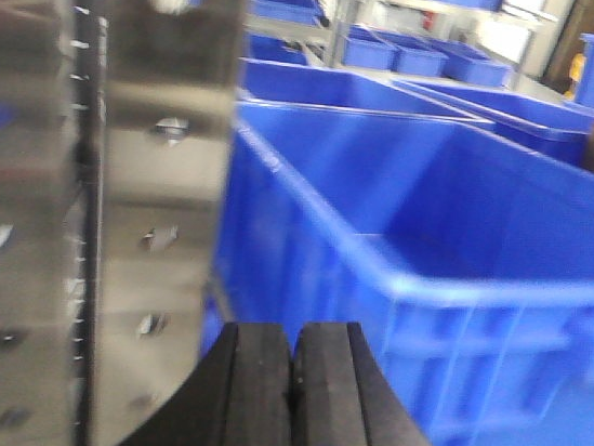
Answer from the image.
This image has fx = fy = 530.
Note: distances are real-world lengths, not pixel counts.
So how far is point column 165, row 172 from point column 410, row 145?
0.510 m
Any idea how far point column 498, row 102 is from point column 512, row 335?
0.936 m
For this image, is the camera closer to point column 53, row 245 or not, when compared with point column 417, row 258? Return a boolean.
true
